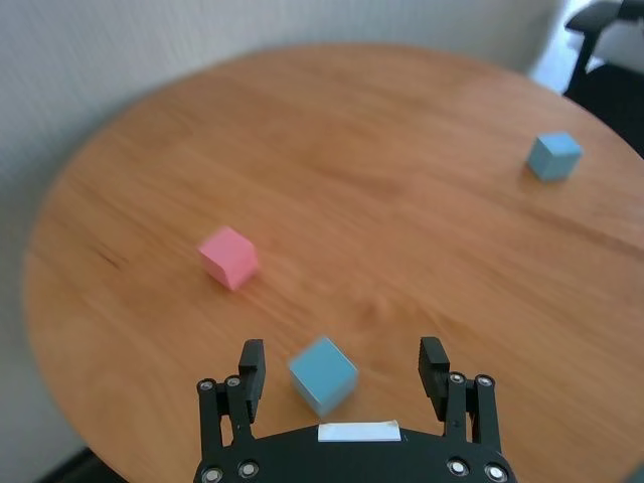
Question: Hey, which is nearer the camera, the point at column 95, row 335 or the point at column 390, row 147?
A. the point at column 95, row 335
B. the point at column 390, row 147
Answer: A.

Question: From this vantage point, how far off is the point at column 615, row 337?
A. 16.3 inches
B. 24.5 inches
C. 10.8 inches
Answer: C.

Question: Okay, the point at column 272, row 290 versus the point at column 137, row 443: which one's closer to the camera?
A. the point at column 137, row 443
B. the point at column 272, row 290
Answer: A.

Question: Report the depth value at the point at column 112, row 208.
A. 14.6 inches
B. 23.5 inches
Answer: A.

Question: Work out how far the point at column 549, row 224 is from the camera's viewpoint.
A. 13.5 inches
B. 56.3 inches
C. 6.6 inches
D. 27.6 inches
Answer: A.

